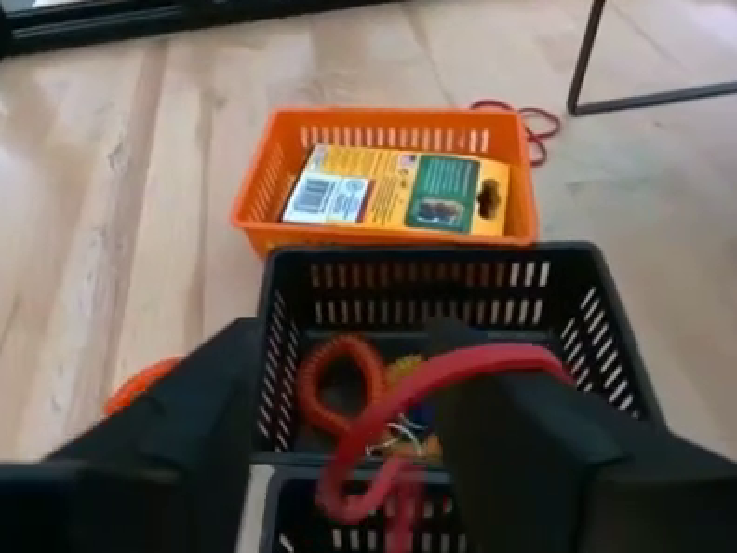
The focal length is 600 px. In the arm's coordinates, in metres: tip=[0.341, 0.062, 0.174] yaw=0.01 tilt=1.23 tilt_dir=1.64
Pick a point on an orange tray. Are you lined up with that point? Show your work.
Orange tray: at (447, 131)
Going straight down, the gripper lands: below the image
Gap right in the image ≈ 0.074 m
Gap up in the image ≈ 0.257 m
Image right, in the arm's axes = (cos(yaw), sin(yaw)) = (cos(0.01), sin(0.01)) = (1.000, 0.010)
Image up, in the arm's axes = (-sin(yaw), cos(yaw)) = (-0.010, 1.000)
Move = gap right × image right + gap up × image up = 0.074 × (1.000, 0.010) + 0.257 × (-0.010, 1.000) = (0.071, 0.258) m
New position = tip + move = (0.341, 0.062) + (0.071, 0.258) = (0.412, 0.320) m
Length of the move = √(0.071² + 0.258²) = 0.268 m
Lined up (within 0.02 m)? 0.268 ≥ 0.02, so no
